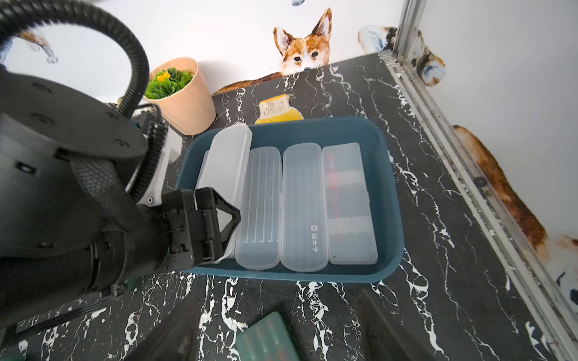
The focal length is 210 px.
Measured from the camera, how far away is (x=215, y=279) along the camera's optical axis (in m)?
0.35

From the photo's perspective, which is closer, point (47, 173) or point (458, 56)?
point (47, 173)

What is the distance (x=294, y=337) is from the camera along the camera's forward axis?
0.968 ft

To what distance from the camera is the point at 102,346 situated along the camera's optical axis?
32.8cm

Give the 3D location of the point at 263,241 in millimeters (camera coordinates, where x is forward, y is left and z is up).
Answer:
(329, 42, -90)

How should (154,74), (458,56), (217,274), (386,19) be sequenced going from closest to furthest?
(217,274), (458,56), (154,74), (386,19)

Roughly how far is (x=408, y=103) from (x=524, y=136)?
18.7 cm

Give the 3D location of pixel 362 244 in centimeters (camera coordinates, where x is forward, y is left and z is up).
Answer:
(30.7, -10.5, -8.6)

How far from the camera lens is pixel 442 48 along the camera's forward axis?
1.498ft

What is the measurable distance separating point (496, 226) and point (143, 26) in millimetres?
794

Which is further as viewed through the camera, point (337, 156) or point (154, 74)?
point (154, 74)

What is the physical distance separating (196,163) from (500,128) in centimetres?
52.5

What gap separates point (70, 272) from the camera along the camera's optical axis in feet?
0.36

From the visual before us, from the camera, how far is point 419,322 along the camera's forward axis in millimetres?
280

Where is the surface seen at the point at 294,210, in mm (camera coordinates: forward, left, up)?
(341, -8, -46)

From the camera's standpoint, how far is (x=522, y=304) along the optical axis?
10.78 inches

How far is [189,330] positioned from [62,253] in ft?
0.27

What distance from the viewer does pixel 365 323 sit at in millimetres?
90

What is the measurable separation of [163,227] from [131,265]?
3.6 centimetres

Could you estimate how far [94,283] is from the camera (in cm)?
12.3

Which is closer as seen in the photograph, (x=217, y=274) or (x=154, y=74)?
(x=217, y=274)

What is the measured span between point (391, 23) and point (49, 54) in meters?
0.87

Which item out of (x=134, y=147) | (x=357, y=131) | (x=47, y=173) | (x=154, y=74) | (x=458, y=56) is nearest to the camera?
(x=47, y=173)
